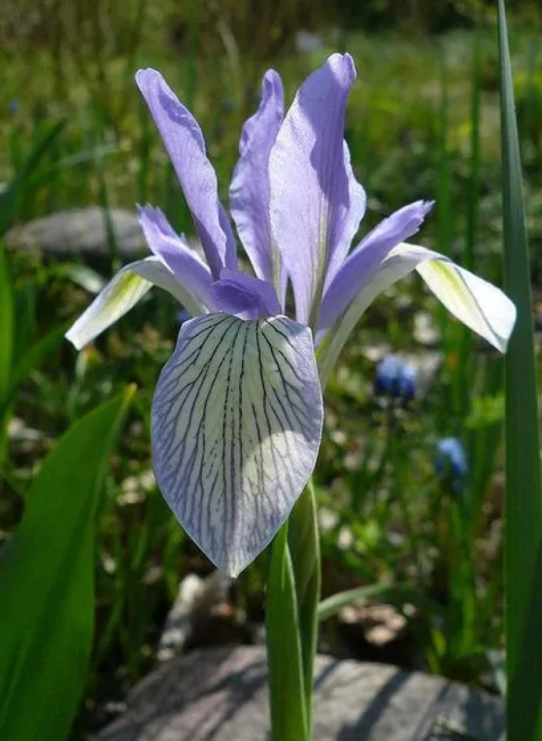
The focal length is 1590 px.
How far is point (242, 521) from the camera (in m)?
0.20
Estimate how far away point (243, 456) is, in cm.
20.0
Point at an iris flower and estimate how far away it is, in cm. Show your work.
Position in the image: (244, 317)
Endpoints: (211, 558), (334, 54)
Size in pixels = sqrt((334 - 211)^2 + (558 - 54)^2) = 519 px
True size: about 7.2 cm
Distance = focal length * true size / size in pixels = 1590 * 7.2 / 519 = 22.1 cm
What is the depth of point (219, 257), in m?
0.23
